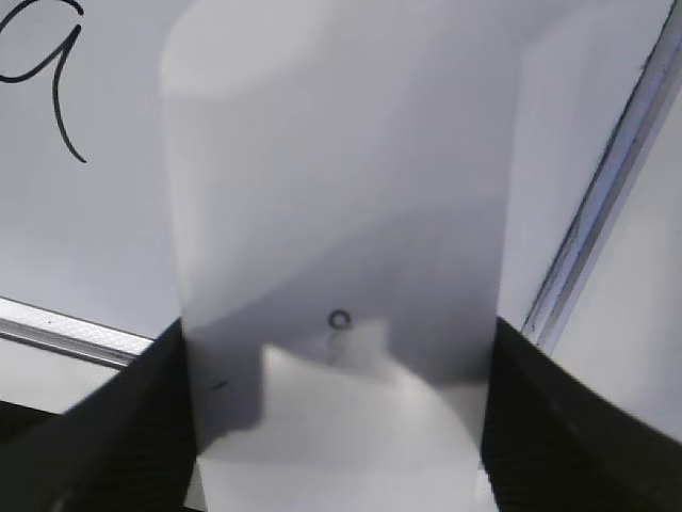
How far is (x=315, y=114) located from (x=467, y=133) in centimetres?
2.5

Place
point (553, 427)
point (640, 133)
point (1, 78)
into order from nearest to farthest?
point (553, 427)
point (1, 78)
point (640, 133)

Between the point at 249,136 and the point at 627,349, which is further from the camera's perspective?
the point at 627,349

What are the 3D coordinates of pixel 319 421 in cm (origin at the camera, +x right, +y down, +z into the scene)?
(-0.5, 3.7, 10.4)

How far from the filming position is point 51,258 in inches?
9.21

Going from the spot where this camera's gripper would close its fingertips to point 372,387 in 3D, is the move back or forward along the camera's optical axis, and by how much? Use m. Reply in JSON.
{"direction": "back", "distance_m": 0.020}

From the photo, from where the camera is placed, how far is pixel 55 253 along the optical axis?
0.766ft

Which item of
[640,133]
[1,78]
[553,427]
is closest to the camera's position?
[553,427]

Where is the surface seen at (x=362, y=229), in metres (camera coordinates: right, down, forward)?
(0.003, -0.001, 0.090)

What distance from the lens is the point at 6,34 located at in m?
0.205

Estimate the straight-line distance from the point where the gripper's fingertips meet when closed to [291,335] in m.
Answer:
0.027

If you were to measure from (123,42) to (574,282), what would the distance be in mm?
235

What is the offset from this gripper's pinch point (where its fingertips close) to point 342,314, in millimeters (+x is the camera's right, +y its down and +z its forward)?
(1, -11, -26)

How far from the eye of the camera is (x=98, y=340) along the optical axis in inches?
9.74

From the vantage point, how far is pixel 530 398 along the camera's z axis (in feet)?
0.285

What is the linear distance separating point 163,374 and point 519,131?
20.0cm

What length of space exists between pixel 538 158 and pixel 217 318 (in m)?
0.195

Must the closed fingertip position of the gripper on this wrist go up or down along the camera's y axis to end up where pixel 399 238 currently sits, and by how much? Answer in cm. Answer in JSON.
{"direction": "up", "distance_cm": 2.5}

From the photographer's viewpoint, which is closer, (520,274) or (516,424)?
(516,424)

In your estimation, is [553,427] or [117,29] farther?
[117,29]

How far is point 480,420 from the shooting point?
109 millimetres

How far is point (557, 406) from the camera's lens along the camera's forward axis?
0.264 feet

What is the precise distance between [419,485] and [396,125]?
0.075 metres

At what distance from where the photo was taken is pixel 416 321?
0.096 meters

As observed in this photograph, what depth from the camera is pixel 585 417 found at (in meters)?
0.078

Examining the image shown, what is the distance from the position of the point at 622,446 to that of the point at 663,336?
255 millimetres

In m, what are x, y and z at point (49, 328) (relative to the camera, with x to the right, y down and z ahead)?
(-0.135, 0.042, 0.241)
